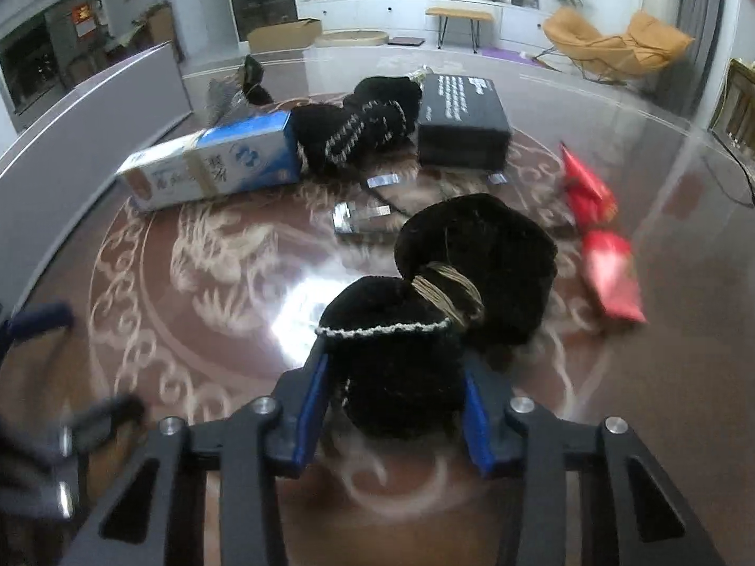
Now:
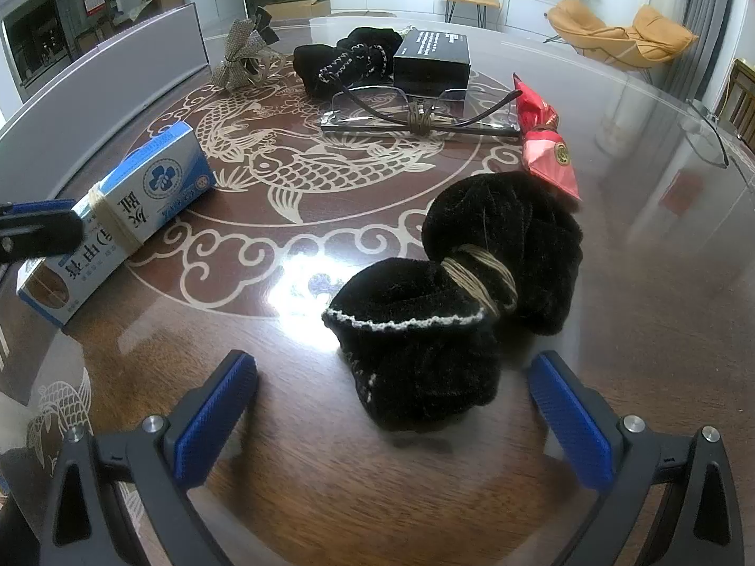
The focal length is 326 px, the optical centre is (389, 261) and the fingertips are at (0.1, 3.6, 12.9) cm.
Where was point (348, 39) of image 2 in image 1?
[356, 93]
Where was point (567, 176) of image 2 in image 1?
[633, 293]
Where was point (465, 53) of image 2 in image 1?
[499, 110]
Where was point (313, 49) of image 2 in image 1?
[315, 110]
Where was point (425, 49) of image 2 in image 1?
[453, 107]
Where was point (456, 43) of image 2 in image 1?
[486, 95]
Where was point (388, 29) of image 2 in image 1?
[402, 78]
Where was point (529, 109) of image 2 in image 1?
[584, 193]
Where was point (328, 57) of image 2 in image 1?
[335, 122]
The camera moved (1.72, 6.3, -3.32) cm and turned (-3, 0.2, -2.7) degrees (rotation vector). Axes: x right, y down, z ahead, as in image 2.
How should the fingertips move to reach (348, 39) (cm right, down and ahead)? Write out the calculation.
Match in image 1: (356, 93)
Lens distortion: too large to triangulate
Depth ≈ 23.1 cm
Right of the camera ≈ -3.5 cm
Down from the camera ≈ -19.1 cm
From the fingertips = (right, down, depth) − fingertips = (-3.5, -19.1, 23.1) − (0.1, 3.6, 12.9) = (-3.6, -22.7, 10.2) cm
Would the fingertips close on that exact spot? no
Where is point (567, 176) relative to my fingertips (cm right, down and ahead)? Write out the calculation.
Match in image 1: (633, 293)
Lens distortion: too large to triangulate
Depth ≈ 16.1 cm
Right of the camera ≈ 10.2 cm
Down from the camera ≈ -4.8 cm
From the fingertips = (right, down, depth) − fingertips = (10.2, -4.8, 16.1) − (0.1, 3.6, 12.9) = (10.1, -8.4, 3.2) cm
Would the fingertips close on that exact spot? no
